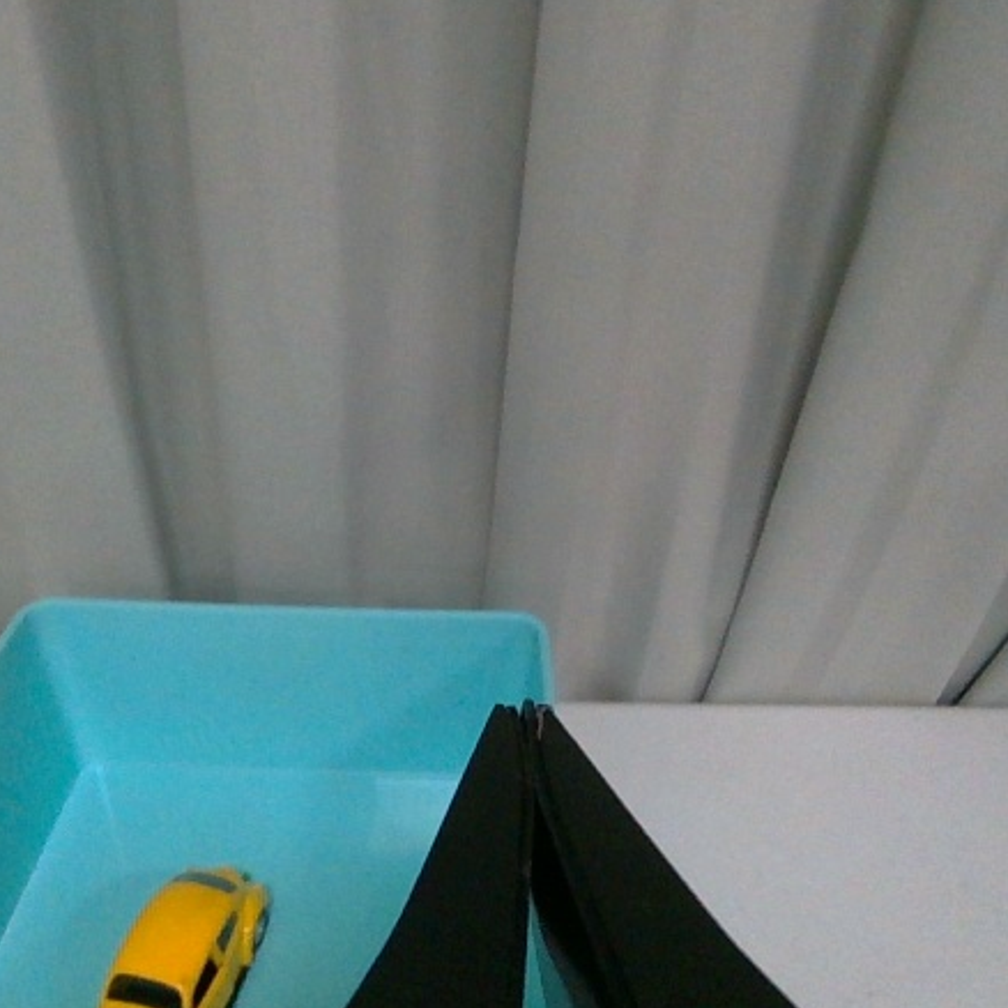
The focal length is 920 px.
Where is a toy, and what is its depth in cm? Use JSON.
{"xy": [187, 951], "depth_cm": 34.7}
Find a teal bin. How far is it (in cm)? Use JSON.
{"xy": [127, 744], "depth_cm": 47.2}
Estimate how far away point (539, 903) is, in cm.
8.2
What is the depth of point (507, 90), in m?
0.340
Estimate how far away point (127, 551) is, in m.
0.448
